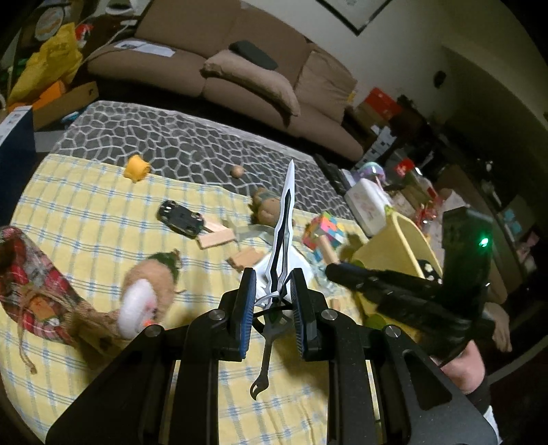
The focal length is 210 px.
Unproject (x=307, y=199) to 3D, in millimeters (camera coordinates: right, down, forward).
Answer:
(87, -55, 515)

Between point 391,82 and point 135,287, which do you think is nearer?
point 135,287

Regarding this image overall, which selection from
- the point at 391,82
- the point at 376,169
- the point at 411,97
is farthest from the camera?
the point at 411,97

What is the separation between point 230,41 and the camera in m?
0.99

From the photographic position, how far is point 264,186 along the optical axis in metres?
0.44

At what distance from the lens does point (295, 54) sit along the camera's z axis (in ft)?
4.05

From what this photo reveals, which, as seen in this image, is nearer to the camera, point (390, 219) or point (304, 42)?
point (390, 219)

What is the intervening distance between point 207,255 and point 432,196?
904 millimetres

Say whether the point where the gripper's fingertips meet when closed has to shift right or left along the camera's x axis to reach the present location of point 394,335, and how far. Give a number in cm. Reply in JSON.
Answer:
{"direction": "right", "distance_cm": 4.6}

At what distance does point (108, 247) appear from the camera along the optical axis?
192 millimetres

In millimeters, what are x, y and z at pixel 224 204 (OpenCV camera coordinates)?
(-77, -26, 334)

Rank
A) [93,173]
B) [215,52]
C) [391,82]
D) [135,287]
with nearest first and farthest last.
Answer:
1. [135,287]
2. [93,173]
3. [215,52]
4. [391,82]

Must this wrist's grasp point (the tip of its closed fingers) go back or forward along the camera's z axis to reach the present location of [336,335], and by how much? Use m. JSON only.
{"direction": "back", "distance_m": 0.064}

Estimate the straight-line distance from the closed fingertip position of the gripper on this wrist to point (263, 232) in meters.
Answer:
0.21

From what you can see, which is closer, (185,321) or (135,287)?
(135,287)

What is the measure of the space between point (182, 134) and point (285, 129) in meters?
0.78

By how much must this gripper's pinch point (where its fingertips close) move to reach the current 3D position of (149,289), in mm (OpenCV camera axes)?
(-96, 19, 10)

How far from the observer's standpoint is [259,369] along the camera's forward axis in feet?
0.67

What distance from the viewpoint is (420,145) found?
2.33 meters

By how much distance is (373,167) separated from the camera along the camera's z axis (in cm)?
74.0

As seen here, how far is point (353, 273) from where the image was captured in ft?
0.59

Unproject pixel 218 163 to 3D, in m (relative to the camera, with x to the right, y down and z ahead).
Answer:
(-0.108, -0.117, 0.407)

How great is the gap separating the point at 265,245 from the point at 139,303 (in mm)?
229

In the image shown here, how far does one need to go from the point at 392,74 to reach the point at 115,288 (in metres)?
2.81

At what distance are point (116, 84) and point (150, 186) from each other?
810mm

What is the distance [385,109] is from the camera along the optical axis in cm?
179.0

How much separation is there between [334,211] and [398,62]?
7.914 feet
